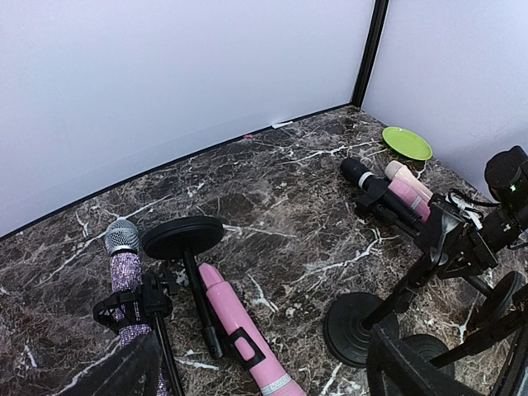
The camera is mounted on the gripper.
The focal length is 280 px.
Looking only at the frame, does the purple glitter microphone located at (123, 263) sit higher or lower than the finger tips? higher
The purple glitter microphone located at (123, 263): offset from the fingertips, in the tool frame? left 16.7 centimetres, down 11.1 centimetres and forward 19.1 centimetres
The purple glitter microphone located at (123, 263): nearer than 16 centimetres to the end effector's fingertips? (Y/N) N
